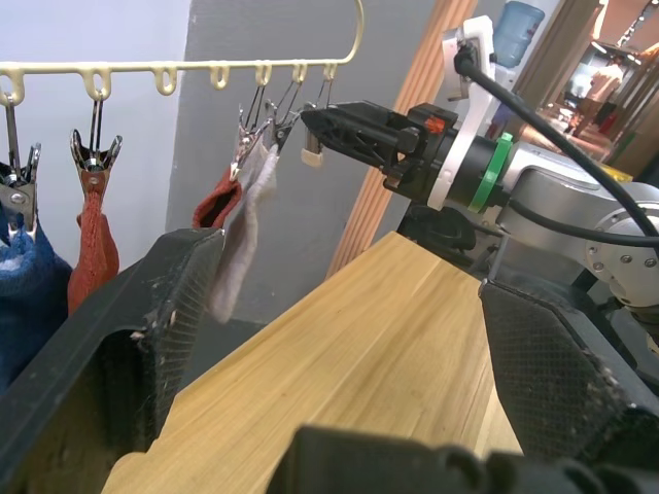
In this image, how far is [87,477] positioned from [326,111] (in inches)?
9.75

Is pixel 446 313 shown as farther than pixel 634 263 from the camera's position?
Yes

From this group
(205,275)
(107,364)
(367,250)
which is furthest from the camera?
(367,250)

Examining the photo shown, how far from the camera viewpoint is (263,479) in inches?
12.16

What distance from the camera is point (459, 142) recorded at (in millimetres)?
258

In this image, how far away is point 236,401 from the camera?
14.32 inches

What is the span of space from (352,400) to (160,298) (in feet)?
1.139

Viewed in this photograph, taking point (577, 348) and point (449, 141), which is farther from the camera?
point (449, 141)

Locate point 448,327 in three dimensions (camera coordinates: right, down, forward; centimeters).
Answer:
(14.1, 9.7, 48.5)

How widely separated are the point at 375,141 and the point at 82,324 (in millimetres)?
230

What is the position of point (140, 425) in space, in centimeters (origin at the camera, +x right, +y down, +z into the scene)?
(-3.2, 3.0, 6.8)

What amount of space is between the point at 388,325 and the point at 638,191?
0.967 feet

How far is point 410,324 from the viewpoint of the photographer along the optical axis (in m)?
0.484

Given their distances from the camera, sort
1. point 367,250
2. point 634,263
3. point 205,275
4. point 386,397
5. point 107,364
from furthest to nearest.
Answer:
point 367,250 → point 386,397 → point 634,263 → point 205,275 → point 107,364

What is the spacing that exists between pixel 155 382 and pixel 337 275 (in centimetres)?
50.0

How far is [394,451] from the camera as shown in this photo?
2.06 inches

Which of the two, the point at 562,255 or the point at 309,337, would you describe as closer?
the point at 562,255

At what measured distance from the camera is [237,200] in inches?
9.52

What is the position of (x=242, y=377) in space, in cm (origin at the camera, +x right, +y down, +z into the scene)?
(-8.5, 12.5, 38.8)

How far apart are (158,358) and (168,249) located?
0.023 meters

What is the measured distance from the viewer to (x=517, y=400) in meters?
0.085

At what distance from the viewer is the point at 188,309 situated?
7.5 centimetres

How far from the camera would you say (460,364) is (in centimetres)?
43.5
